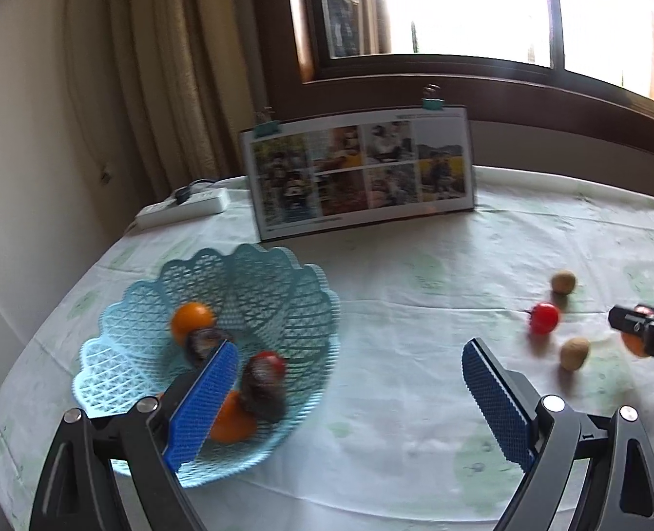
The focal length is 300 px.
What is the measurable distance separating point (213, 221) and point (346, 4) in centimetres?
79.8

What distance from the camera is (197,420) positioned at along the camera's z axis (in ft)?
0.254

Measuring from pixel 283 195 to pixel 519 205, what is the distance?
0.330 metres

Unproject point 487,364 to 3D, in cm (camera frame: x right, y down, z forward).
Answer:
(5.3, 3.3, 8.5)

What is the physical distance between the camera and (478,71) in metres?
0.613

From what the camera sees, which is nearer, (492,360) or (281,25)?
(492,360)

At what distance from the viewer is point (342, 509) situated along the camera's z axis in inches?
5.19

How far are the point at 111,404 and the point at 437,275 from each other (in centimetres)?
31.4

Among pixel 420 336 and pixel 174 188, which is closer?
pixel 420 336

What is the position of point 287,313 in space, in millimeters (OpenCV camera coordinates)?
(-33, 39, 244)

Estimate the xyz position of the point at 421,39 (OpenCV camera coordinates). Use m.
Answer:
(0.271, -0.682, 0.678)

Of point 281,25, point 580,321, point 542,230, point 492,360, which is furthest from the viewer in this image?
point 281,25

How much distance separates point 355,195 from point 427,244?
10.8 cm

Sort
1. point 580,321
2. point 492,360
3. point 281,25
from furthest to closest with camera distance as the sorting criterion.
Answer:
point 281,25
point 580,321
point 492,360

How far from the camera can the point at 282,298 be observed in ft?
0.826

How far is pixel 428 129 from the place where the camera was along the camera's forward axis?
336 millimetres

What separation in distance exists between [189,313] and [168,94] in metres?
0.693

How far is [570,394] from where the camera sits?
5.90 inches

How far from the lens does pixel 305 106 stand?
735 millimetres

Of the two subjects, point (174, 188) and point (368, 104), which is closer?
point (368, 104)

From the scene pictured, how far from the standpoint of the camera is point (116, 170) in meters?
0.674

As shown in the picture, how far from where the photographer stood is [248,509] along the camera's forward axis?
135 millimetres

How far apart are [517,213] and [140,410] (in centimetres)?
43.7
